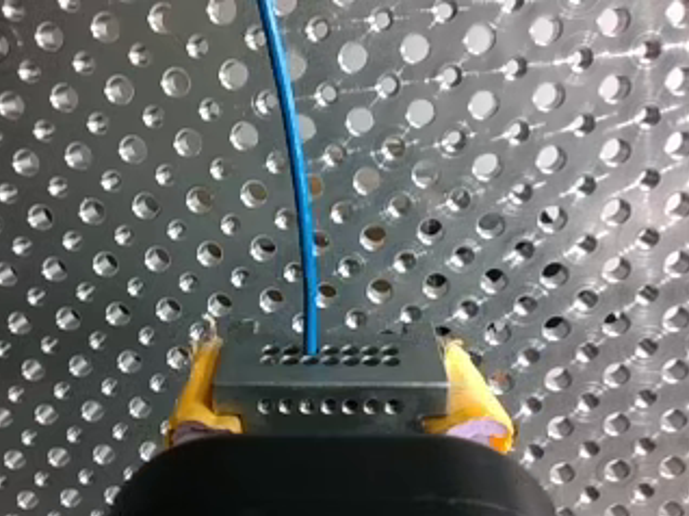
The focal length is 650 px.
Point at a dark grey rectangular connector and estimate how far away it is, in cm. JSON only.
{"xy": [358, 389], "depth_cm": 11.0}
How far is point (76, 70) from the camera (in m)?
0.22
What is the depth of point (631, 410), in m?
0.24
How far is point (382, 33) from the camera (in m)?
0.21
